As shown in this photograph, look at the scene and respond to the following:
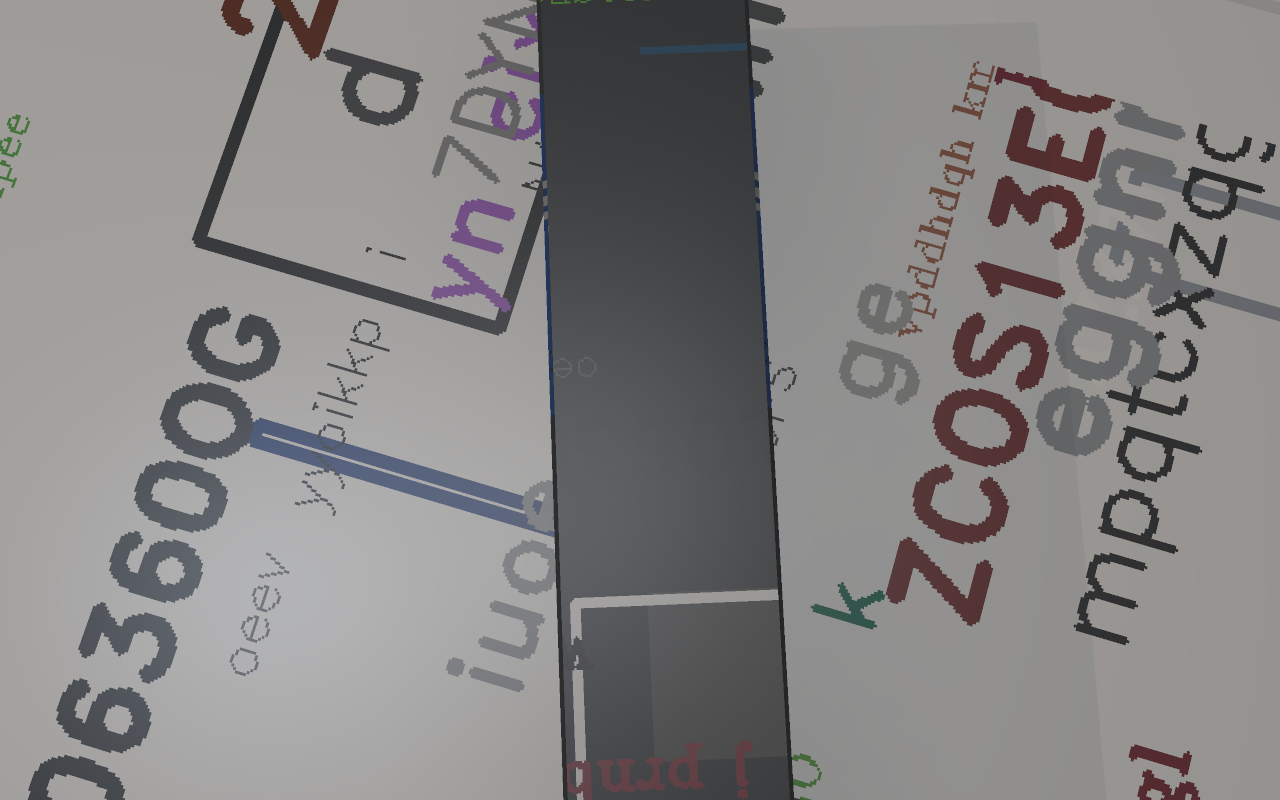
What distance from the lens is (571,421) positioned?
30.7 cm

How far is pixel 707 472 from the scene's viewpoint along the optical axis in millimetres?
305

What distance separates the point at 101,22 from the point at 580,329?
13.5 centimetres

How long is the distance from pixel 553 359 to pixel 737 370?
3.3cm

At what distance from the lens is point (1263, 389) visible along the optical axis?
1.156ft

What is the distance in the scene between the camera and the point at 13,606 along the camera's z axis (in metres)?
0.344

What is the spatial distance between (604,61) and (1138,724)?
0.540ft

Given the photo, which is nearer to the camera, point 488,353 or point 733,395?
point 733,395

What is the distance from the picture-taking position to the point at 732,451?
1.004 feet

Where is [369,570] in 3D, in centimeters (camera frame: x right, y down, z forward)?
(-5.4, 3.4, 34.5)

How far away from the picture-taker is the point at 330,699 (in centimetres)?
34.1

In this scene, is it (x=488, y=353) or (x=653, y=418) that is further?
(x=488, y=353)

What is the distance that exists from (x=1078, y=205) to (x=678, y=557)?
0.400 feet

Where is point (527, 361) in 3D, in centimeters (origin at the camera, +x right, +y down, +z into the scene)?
(-2.3, -0.8, 35.3)

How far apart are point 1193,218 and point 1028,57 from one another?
48 millimetres

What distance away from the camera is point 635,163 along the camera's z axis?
31.6 centimetres

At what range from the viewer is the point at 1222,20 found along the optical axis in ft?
1.204

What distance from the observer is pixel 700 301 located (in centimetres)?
31.1

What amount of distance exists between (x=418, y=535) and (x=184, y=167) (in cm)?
9.2

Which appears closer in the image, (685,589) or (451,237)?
(685,589)

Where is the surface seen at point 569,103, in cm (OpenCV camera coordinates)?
(-1.3, -5.4, 31.8)
